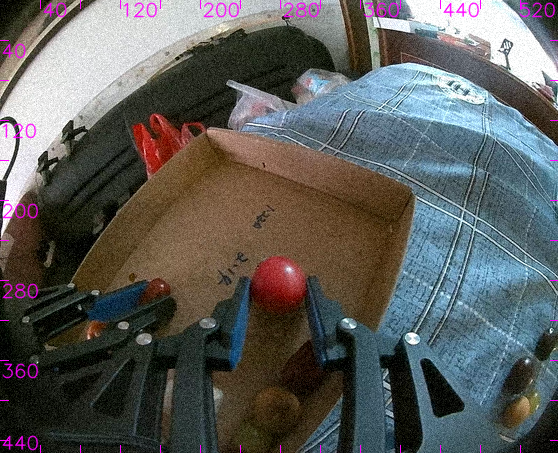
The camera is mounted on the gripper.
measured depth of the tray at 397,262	10.1 cm
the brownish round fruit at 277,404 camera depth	8.1 cm
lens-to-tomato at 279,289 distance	10.6 cm
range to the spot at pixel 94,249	14.2 cm
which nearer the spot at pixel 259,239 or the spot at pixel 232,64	the spot at pixel 259,239
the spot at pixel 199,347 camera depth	6.4 cm
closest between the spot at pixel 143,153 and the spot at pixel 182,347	the spot at pixel 182,347
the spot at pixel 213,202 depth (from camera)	18.7 cm
